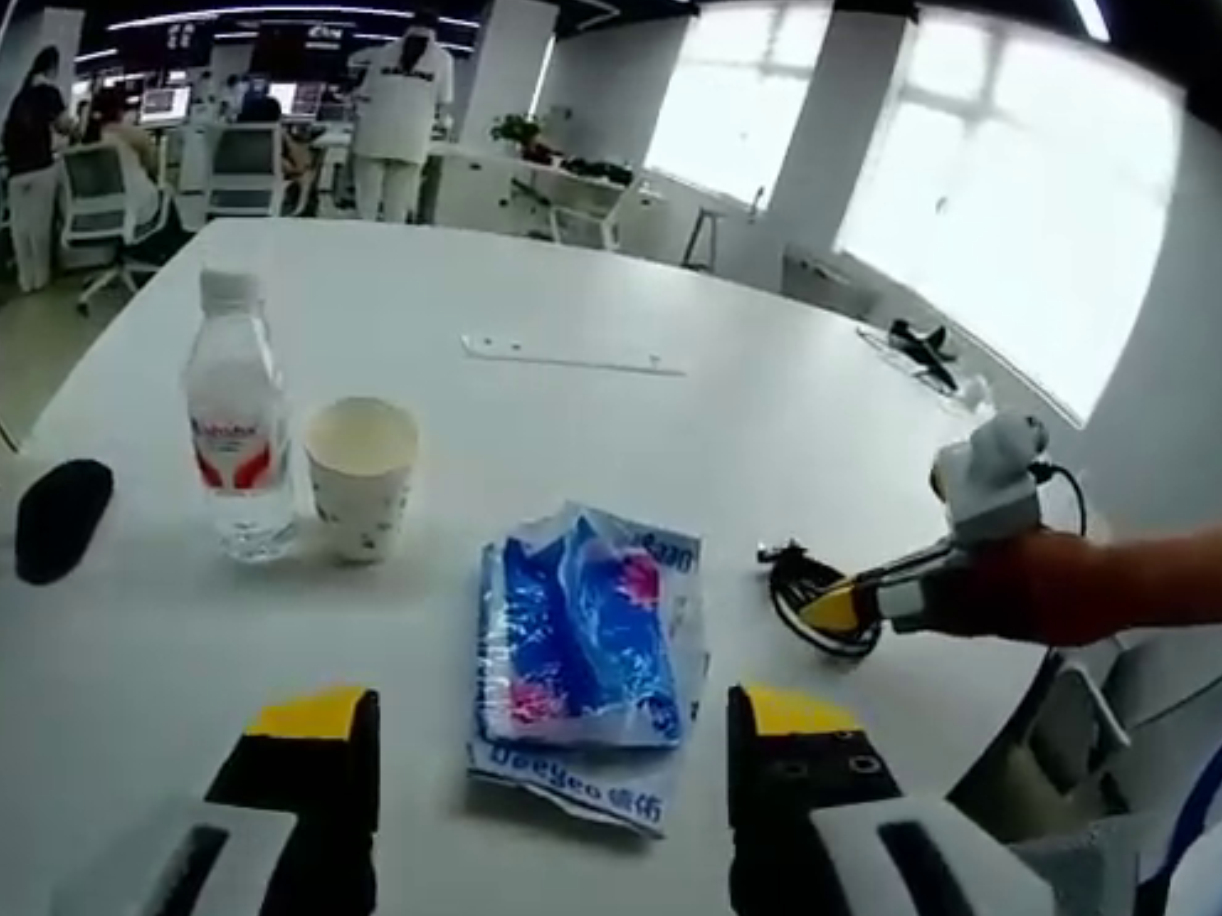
The longest measurement of the paper cup located at <359, 438> is around 9.8 centimeters.
The range from the camera to the bottle located at <238, 413> is 21.2 centimeters.
The paper cup located at <359, 438> is at a depth of 28.8 centimeters.
